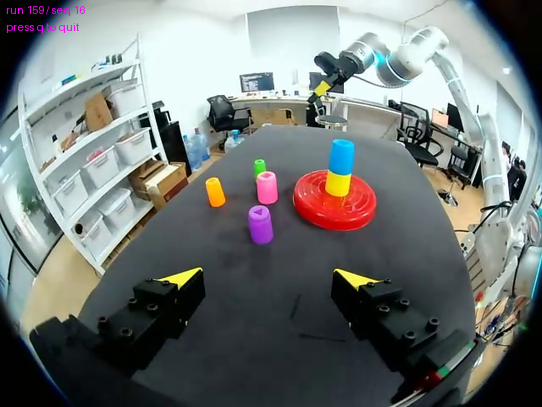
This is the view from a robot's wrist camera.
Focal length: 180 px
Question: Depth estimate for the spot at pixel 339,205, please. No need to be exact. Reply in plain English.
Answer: The camera's distance to the spot at pixel 339,205 comes out to 0.31 metres.

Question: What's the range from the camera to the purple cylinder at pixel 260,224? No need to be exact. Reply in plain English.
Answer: The purple cylinder at pixel 260,224 appears at a camera distance of 0.26 metres.

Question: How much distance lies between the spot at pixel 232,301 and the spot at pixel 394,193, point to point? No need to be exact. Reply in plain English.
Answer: Going straight from the spot at pixel 232,301 to the spot at pixel 394,193 covers 0.42 metres.

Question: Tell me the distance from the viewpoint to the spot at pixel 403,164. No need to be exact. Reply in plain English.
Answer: The z-distance from the camera to the spot at pixel 403,164 is 0.52 metres.

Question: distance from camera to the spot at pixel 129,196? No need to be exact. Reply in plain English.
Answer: The spot at pixel 129,196 has a depth from the camera of 1.16 metres.

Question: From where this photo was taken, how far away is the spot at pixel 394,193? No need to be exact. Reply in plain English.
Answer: From the viewpoint of this photo, the spot at pixel 394,193 is 0.37 metres away.

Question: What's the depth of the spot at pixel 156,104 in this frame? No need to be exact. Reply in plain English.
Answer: Judging by eye, the spot at pixel 156,104 is 1.45 metres from the camera.

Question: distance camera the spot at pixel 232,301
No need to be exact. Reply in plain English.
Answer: The camera is separated from the spot at pixel 232,301 by 0.21 metres.

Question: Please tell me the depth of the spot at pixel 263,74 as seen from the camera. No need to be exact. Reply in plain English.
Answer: The depth of the spot at pixel 263,74 is 2.12 metres.

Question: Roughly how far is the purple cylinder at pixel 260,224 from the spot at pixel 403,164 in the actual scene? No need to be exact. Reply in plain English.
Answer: As the crow flies, the purple cylinder at pixel 260,224 to the spot at pixel 403,164 is 0.58 metres.

